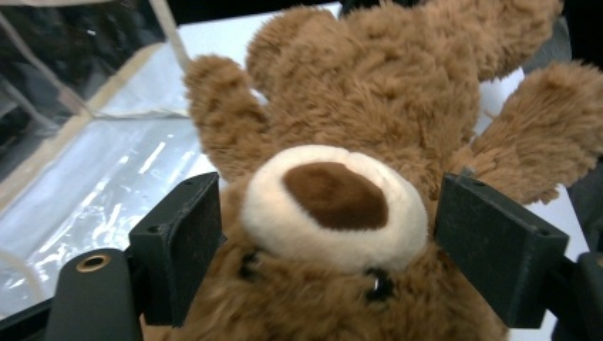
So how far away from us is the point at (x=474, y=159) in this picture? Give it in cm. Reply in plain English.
Estimated at 15.4 cm.
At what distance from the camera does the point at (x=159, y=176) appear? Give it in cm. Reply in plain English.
Roughly 30.3 cm.
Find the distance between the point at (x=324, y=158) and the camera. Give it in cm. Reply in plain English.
It's about 10.7 cm away.
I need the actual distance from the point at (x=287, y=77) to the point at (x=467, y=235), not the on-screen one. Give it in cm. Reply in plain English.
12.3 cm or so.
